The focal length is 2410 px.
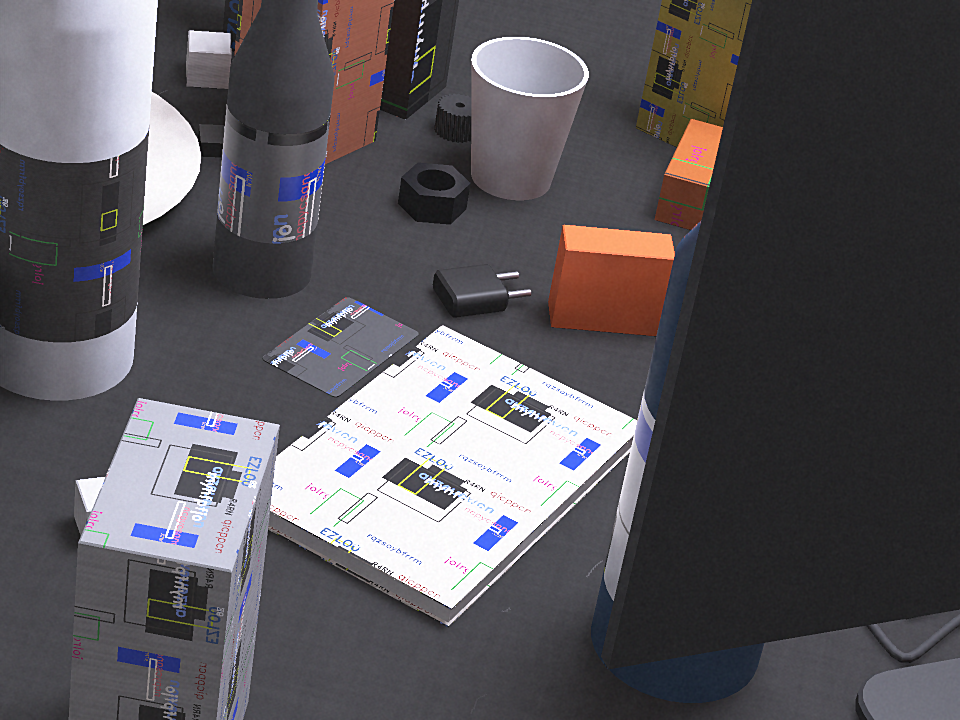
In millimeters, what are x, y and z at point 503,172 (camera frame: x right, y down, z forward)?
(15, -121, 1549)

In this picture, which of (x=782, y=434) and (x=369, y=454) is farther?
(x=369, y=454)

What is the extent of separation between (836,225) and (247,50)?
54.0 cm

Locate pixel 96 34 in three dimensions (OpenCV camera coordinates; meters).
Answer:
(-0.191, -0.162, 1.200)

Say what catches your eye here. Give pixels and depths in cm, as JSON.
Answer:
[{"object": "box", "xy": [610, 280], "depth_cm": 143.5}, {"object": "nut", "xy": [434, 193], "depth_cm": 151.9}]

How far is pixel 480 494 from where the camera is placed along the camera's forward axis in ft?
4.252

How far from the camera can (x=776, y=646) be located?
4.103 ft

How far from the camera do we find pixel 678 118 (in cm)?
163.4

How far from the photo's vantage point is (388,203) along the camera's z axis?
154.0 cm

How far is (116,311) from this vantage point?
131.7 cm

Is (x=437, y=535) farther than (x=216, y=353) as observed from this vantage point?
No

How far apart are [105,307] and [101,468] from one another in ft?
0.290

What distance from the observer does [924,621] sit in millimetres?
1283

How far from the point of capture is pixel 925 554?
1043 millimetres

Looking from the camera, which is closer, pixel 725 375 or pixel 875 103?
pixel 875 103

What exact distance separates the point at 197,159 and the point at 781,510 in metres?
0.641

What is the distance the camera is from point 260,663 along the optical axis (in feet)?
3.896

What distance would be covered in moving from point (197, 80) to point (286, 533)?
45.8cm
